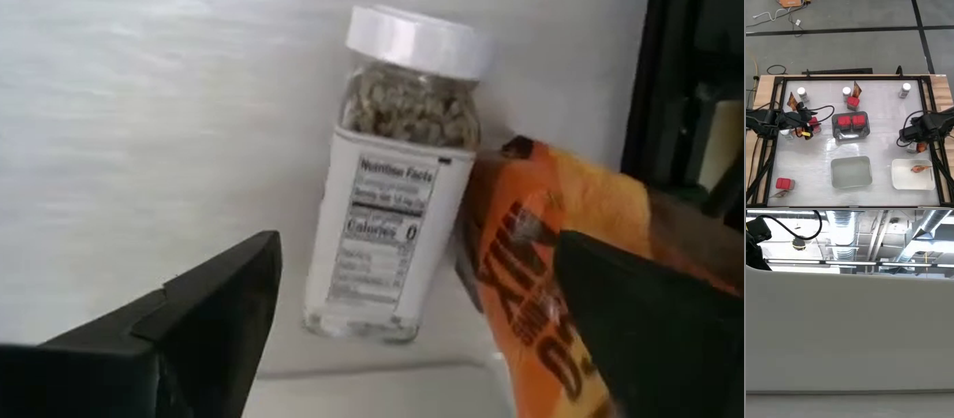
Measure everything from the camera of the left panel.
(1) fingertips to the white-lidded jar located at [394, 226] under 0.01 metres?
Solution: Nope.
